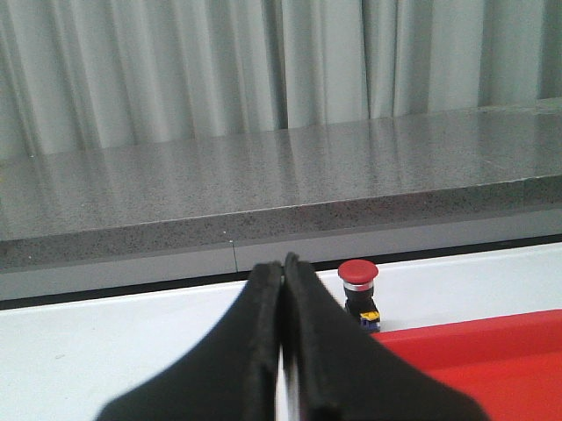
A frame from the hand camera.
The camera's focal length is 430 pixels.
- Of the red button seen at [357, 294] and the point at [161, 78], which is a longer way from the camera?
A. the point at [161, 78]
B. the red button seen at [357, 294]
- A.
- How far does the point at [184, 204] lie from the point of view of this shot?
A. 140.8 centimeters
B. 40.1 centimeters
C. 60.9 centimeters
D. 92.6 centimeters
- C.
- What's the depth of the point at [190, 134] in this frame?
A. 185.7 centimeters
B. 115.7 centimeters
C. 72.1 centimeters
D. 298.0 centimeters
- B.
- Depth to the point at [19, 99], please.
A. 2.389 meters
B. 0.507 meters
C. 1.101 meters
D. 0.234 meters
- C.
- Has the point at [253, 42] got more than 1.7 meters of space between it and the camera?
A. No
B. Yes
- A.
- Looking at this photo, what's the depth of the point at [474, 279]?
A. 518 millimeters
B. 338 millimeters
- A.
